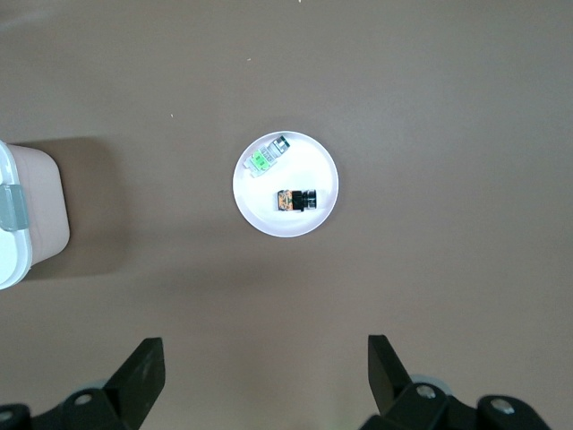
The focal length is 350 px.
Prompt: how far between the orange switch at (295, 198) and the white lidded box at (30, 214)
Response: about 418 millimetres

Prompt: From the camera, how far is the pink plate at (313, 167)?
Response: about 616 millimetres

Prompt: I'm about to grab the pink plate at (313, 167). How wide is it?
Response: about 186 millimetres

